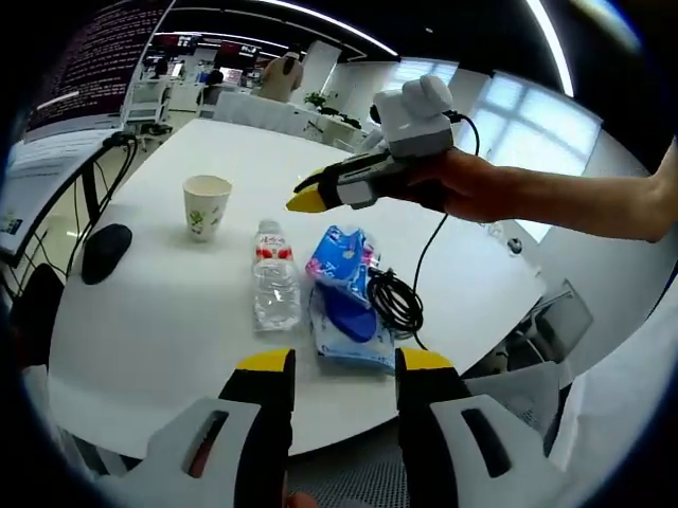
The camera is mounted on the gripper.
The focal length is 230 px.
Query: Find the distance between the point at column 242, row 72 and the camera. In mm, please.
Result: The camera is 2201 mm from the point at column 242, row 72.
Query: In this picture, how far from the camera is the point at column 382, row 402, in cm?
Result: Around 21.4 cm.
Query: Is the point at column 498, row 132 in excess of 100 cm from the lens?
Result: yes
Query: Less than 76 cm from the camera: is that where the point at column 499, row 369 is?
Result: no
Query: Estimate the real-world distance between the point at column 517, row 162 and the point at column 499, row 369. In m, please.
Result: Somewhere around 2.226 m.
